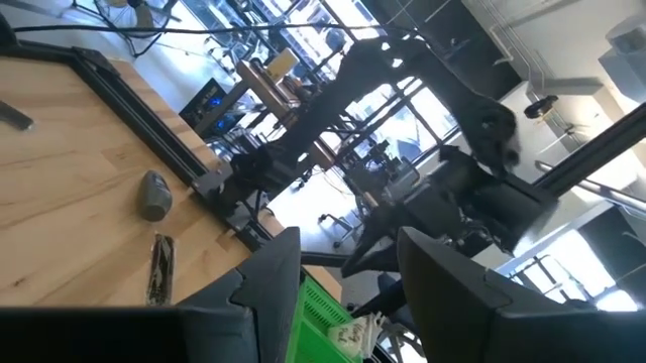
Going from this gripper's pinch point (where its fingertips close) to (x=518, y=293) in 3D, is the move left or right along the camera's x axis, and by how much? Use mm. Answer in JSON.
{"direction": "right", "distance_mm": 27}

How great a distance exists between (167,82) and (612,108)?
14.066ft

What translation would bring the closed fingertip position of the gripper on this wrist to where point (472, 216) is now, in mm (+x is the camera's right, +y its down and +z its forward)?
(158, 17, 260)

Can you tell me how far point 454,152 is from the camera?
0.404 m

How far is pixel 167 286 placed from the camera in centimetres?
42.4

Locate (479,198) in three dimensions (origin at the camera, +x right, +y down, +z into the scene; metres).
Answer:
(0.172, 0.015, 0.363)

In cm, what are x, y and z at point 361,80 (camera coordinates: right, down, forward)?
(6.1, -17.3, 53.9)

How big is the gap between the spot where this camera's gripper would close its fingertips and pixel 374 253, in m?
0.269

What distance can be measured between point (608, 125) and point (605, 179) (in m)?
0.572

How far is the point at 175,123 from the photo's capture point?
0.734 m

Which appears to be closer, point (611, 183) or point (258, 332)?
point (258, 332)

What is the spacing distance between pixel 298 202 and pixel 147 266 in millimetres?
3114

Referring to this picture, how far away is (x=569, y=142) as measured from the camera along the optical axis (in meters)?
4.131

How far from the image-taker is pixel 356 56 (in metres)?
0.526

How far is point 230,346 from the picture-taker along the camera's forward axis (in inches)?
1.77

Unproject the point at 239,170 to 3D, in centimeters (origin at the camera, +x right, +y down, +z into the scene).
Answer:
(-15.7, -2.5, 60.1)

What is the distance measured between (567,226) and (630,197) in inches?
46.16

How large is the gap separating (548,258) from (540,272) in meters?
0.221

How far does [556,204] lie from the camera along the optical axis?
34.8 centimetres

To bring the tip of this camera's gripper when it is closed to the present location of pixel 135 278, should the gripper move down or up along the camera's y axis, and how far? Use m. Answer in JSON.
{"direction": "down", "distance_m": 0.097}

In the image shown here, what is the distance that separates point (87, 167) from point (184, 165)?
17.8 cm

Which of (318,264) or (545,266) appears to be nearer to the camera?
(318,264)

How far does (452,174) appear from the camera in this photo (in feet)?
1.248

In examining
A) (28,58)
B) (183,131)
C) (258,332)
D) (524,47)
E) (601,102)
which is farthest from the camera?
(524,47)

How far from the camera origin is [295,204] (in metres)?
3.421

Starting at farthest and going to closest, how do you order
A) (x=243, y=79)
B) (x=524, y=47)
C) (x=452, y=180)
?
(x=524, y=47) > (x=243, y=79) > (x=452, y=180)

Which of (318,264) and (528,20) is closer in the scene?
(318,264)
